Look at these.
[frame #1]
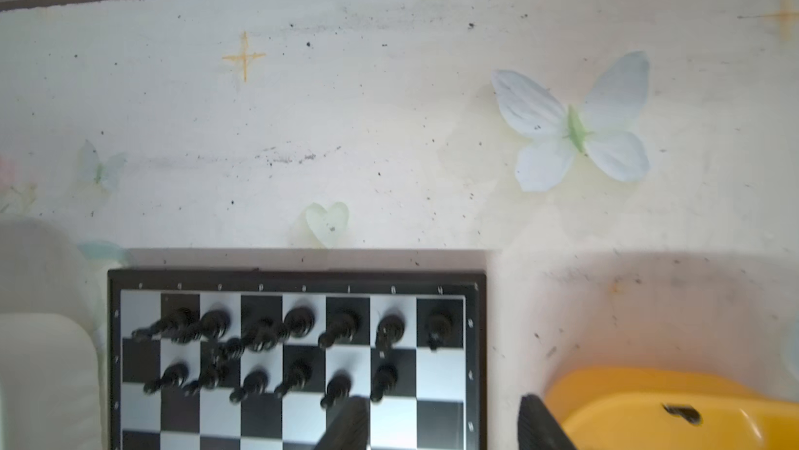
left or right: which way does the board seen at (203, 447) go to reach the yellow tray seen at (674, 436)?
right

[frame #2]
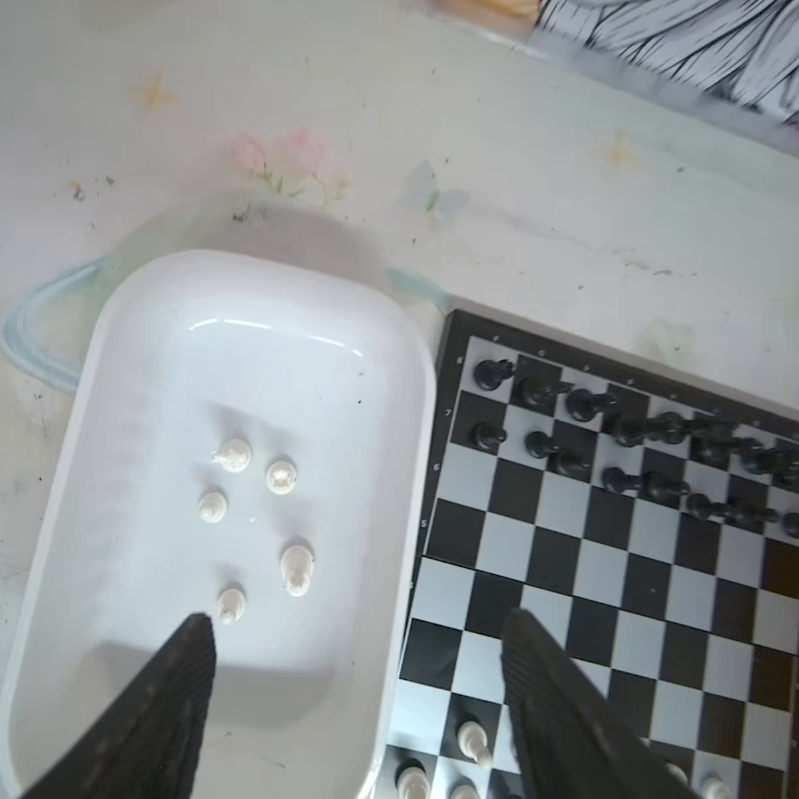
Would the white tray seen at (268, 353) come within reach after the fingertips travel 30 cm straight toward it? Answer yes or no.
yes

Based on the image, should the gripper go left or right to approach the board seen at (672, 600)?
right

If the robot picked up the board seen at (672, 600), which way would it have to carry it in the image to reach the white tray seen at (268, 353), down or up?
up

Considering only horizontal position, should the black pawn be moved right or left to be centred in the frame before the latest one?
right

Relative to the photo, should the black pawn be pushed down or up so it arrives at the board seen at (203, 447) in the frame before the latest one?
down

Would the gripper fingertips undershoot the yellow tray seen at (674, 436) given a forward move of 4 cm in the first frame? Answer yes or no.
yes

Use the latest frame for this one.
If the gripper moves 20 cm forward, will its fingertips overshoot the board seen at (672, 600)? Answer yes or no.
yes

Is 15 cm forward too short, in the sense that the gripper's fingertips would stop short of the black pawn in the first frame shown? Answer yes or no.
no

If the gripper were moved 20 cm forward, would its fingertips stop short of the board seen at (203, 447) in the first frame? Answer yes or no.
no

